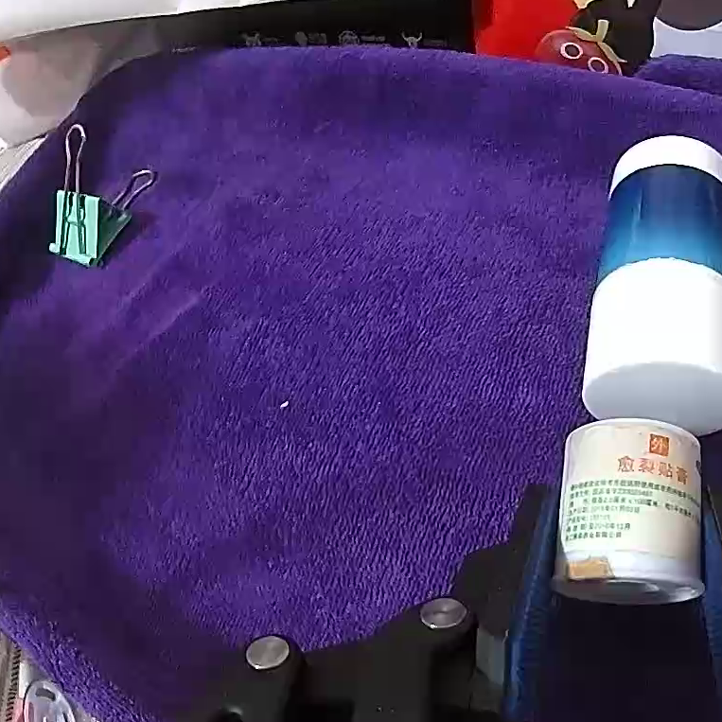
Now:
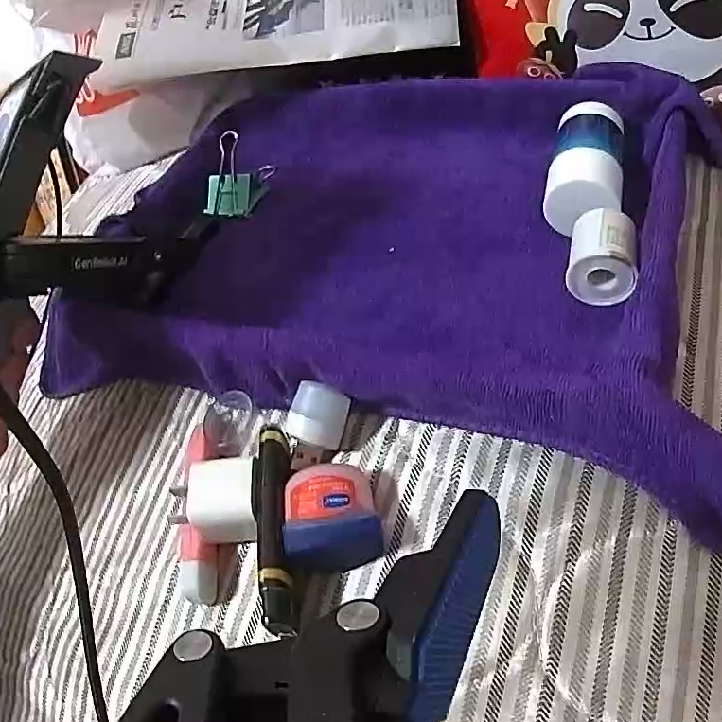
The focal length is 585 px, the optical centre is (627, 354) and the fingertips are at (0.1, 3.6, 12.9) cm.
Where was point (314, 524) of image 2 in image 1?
out of view
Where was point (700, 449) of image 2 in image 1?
out of view
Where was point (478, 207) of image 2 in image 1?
[447, 317]
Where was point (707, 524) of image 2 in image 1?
out of view
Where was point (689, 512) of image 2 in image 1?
out of view
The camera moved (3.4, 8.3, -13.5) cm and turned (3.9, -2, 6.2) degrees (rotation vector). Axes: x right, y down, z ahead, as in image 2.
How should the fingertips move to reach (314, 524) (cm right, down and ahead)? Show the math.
In image 1: out of view, so can't triangulate
Estimated depth ≈ 17.0 cm
Right of the camera ≈ -10.5 cm
Down from the camera ≈ 5.7 cm
From the fingertips = (right, down, depth) − fingertips = (-10.5, 5.7, 17.0) − (0.1, 3.6, 12.9) = (-10.6, 2.1, 4.1) cm
Between the fingers? no
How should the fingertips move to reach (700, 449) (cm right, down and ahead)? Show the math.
In image 1: out of view, so can't triangulate
Estimated depth ≈ 17.8 cm
Right of the camera = (x − centre x) × depth ÷ focal length = (700 − 627) × 17.8 ÷ 585 = 2.2 cm
Down from the camera = (y − centre y) × depth ÷ focal length = (449 − 354) × 17.8 ÷ 585 = 2.9 cm
From the fingertips = (right, down, depth) − fingertips = (2.2, 2.9, 17.8) − (0.1, 3.6, 12.9) = (2.1, -0.7, 4.9) cm
Between the fingers? no
